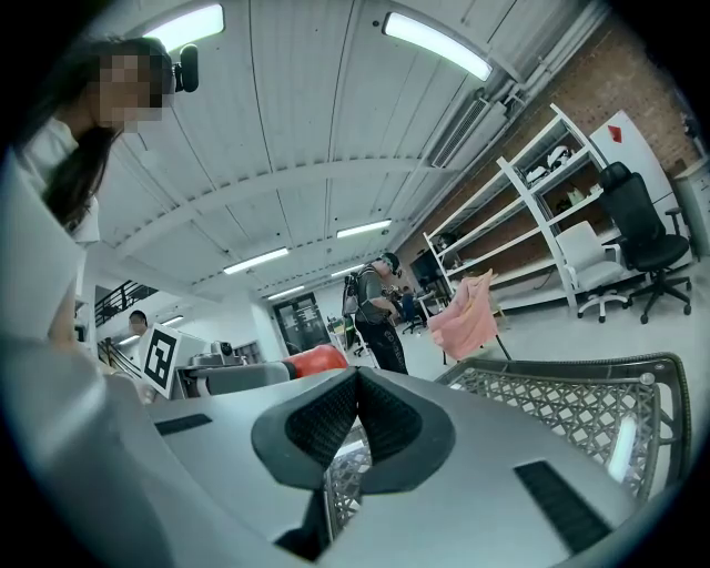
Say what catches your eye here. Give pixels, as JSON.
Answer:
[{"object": "red apple", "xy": [315, 361]}]

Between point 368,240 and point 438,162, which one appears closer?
point 438,162

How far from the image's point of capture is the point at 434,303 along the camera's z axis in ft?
14.581

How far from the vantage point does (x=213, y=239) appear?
2.249 meters

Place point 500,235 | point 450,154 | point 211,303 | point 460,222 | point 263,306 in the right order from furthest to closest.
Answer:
point 263,306
point 211,303
point 460,222
point 500,235
point 450,154

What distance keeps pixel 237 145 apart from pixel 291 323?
481.3 centimetres

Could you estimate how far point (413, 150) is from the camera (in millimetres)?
2176

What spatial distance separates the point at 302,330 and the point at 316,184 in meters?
4.258

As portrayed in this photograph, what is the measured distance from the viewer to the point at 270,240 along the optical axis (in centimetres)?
302.2

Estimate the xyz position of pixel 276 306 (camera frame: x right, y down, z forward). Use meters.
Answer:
(-2.658, 0.769, 5.151)

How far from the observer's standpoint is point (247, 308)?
164.29 inches

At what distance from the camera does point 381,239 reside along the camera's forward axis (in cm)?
502.6

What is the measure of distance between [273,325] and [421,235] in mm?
5319

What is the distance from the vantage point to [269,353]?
4.190 metres

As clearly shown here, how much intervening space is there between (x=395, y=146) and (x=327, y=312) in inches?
181.17

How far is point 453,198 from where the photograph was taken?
3.062 meters

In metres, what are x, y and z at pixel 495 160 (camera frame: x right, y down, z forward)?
(2.291, -2.055, 1.939)
